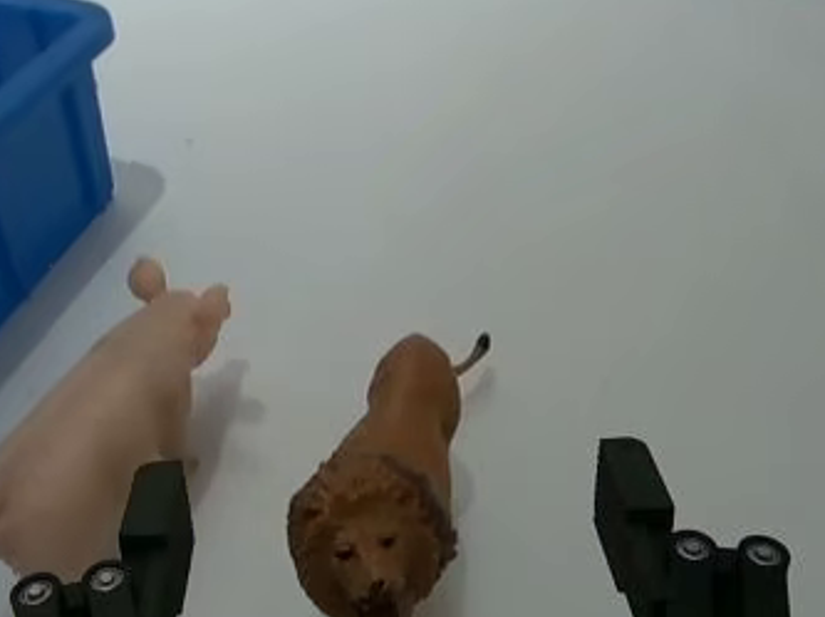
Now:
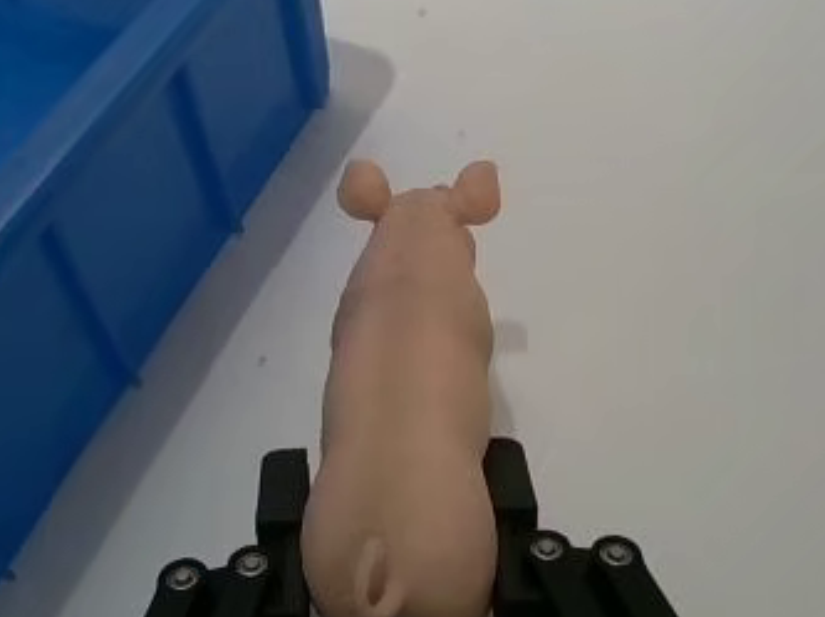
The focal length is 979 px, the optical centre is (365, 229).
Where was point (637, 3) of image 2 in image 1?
[358, 139]
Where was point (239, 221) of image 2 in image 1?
[28, 291]
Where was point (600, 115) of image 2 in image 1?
[316, 219]
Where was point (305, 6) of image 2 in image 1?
[88, 131]
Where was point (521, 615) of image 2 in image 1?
on the gripper
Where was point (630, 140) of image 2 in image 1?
[335, 237]
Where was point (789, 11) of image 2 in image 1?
[466, 148]
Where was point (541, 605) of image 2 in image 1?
on the gripper
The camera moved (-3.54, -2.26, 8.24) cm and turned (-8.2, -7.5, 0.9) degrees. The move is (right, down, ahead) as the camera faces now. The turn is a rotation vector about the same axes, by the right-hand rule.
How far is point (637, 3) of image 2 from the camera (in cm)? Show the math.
Match in image 1: (358, 139)
Lens distortion: small
Corrected for the turn = (358, 139) rotated by (8.2, 7.5, -0.9) degrees = (486, -8)
Disparity in x = 486 - 637 = -151 px
Pixels from centre = 486 - 365 = 121 px
Depth = (focal length * move right - pixels from centre * move ahead) / disparity = (979 * (-3.54) - 121 * 8.24) / (-151) = (-3465.66 - 997.04) / (-151) = -4462.7 / (-151) = 29.6 cm
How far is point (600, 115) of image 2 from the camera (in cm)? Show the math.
Match in image 1: (316, 219)
Lens distortion: small
Corrected for the turn = (316, 219) rotated by (8.2, 7.5, -0.9) degrees = (443, 77)
Disparity in x = 443 - 600 = -157 px
Pixels from centre = 443 - 365 = 78 px
Depth = (focal length * move right - pixels from centre * move ahead) / disparity = (979 * (-3.54) - 78 * 8.24) / (-157) = (-3465.66 - 642.72) / (-157) = -4108.38 / (-157) = 26.2 cm
